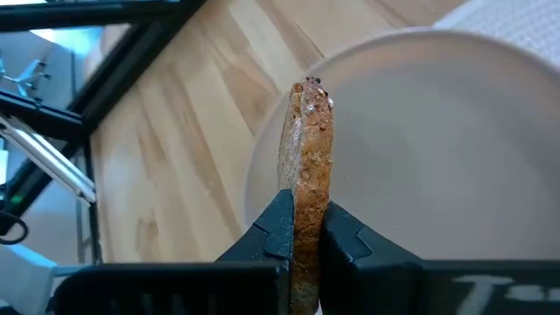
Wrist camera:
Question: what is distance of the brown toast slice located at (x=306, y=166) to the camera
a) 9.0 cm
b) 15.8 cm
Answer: a

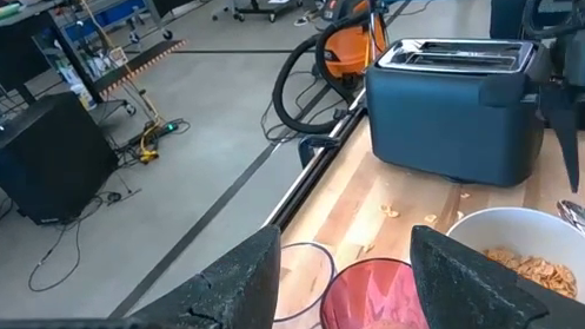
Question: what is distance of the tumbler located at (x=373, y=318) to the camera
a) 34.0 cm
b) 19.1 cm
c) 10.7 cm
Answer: a

